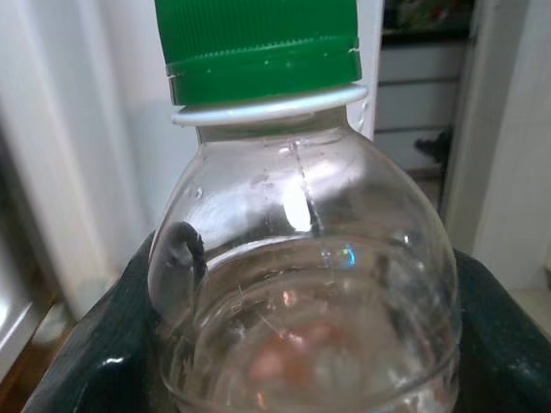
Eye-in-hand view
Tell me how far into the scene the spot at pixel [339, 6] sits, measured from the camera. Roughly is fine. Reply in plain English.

Looks like 6 centimeters.

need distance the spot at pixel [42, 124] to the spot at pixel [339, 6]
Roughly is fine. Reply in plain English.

It comes to 23 centimeters.

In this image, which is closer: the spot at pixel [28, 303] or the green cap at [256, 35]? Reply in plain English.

The green cap at [256, 35] is in front.

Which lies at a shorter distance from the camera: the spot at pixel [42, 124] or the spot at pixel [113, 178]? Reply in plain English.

The spot at pixel [42, 124], I think.

